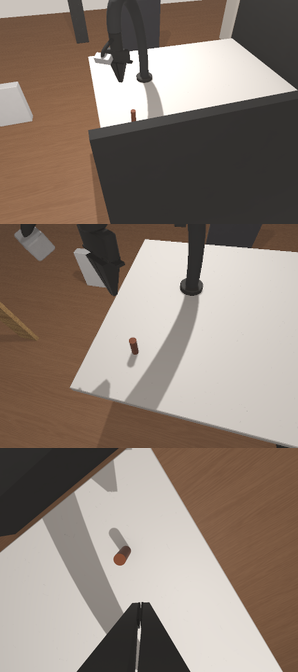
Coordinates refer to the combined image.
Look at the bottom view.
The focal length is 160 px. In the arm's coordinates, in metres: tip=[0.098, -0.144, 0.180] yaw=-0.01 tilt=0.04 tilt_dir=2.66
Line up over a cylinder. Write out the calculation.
Cylinder: at (122, 556)
Going straight down, the gripper lands at: (148, 553)
Offset right in the image ≈ -0.042 m
Offset up in the image ≈ 0.014 m
Image right, in the arm's axes = (cos(yaw), sin(yaw)) = (cos(-0.01), sin(-0.01)) = (1.000, -0.010)
Image up, in the arm's axes = (-sin(yaw), cos(yaw)) = (0.010, 1.000)
Move = offset right * image right + offset up * image up = -0.042 * (1.000, -0.010) + 0.014 * (0.010, 1.000) = (-0.042, 0.014) m
New position = tip + move = (0.098, -0.144) + (-0.042, 0.014) = (0.056, -0.130) m
Distance to move = sqrt((-0.042)^2 + 0.014^2) = 0.044 m
Already lined up (within 0.02 m)? 0.044 >= 0.02, so no
